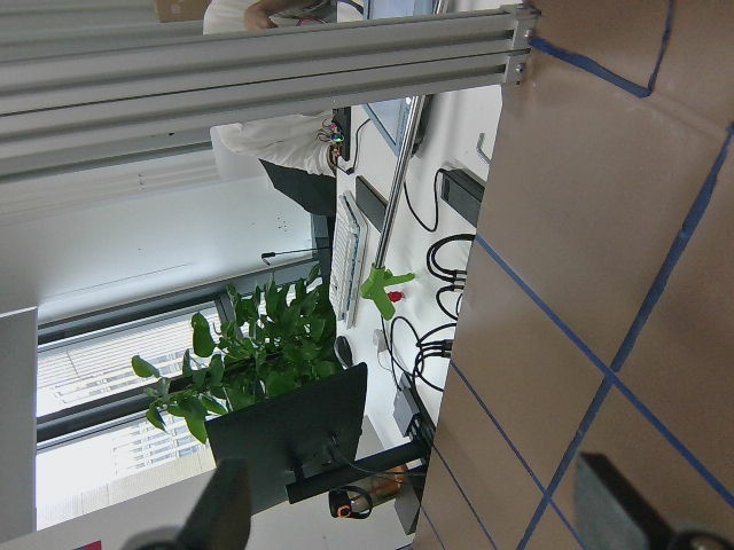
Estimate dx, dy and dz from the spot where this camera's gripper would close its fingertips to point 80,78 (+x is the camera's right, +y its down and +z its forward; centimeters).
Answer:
(-20.4, -18.9, 19.4)

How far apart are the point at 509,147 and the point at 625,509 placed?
49.3 cm

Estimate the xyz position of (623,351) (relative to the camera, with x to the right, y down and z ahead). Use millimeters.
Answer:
(232, 70, 486)

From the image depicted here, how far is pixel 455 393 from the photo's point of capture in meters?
0.836

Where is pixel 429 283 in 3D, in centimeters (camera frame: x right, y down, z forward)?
(11.3, 1.6, 100.0)

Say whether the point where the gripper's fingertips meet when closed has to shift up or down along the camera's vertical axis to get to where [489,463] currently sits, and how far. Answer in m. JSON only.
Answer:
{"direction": "down", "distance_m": 0.222}

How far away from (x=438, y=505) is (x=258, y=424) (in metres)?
0.383

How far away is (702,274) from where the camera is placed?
1.287 feet

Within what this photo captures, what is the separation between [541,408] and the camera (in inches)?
24.74

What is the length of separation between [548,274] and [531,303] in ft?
0.169

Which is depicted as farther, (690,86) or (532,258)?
(532,258)

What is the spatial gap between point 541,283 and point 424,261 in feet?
1.449

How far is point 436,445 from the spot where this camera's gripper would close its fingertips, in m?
0.852

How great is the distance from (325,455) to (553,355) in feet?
2.403

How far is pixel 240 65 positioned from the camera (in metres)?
0.394

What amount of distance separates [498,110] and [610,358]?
35.0 centimetres

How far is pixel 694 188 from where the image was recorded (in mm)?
382

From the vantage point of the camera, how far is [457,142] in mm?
792

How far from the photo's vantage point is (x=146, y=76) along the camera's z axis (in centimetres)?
37.3

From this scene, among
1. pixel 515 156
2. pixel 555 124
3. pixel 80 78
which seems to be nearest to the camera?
pixel 80 78

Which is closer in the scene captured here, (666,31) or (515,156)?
(666,31)

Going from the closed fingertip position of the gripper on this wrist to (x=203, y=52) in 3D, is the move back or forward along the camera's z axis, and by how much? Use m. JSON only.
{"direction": "forward", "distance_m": 0.220}

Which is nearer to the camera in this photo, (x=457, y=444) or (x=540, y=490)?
(x=540, y=490)

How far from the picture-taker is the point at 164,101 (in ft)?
1.267

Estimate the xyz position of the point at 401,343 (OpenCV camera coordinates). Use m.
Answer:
(0.073, 0.154, 1.206)

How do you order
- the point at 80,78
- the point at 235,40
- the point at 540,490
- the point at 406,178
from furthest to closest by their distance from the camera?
the point at 406,178, the point at 540,490, the point at 235,40, the point at 80,78

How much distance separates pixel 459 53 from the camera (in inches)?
18.19
